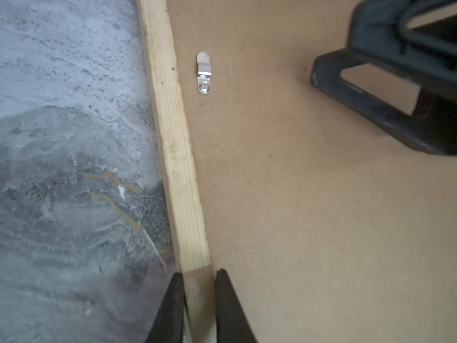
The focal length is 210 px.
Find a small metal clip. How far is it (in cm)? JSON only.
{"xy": [204, 66], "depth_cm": 11.5}
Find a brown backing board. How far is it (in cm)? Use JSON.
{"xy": [352, 226], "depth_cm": 12.6}
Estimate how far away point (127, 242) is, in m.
0.106
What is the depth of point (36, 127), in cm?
10.3
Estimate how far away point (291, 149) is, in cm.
12.2
